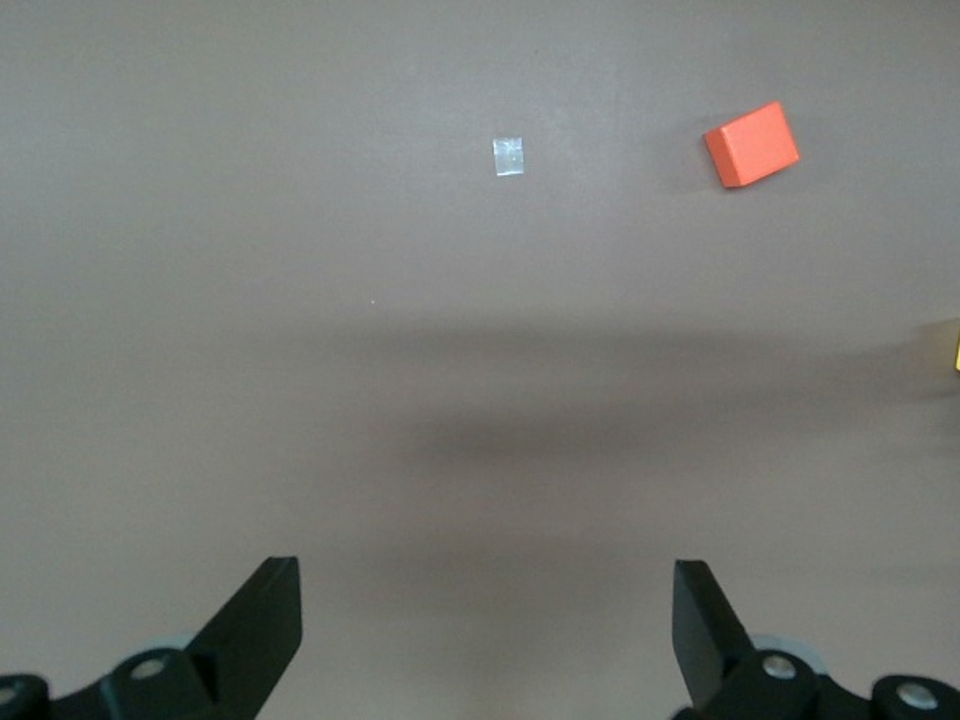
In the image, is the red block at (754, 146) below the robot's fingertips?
no
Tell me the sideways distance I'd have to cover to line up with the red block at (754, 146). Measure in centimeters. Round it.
19 to the right
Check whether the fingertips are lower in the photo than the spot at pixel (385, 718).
no
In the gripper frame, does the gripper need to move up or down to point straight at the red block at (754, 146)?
up
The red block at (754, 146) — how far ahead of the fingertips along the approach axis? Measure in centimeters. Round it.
34
